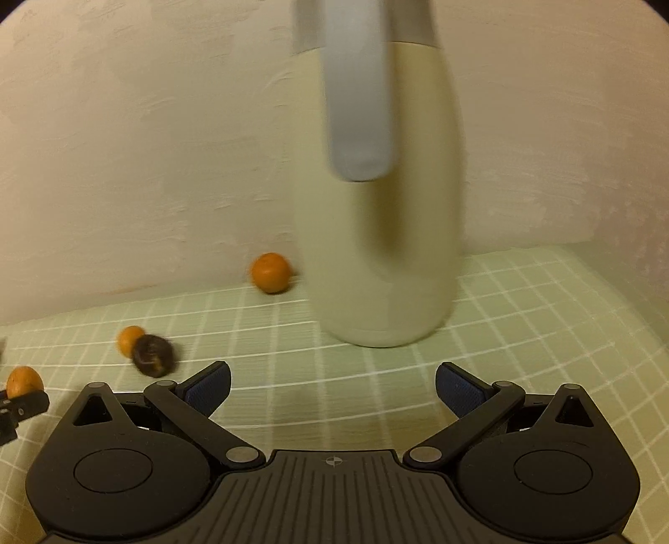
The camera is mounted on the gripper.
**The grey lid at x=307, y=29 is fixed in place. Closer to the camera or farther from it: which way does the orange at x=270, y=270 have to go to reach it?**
closer

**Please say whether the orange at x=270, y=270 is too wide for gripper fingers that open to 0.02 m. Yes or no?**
yes

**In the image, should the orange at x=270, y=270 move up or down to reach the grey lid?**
up

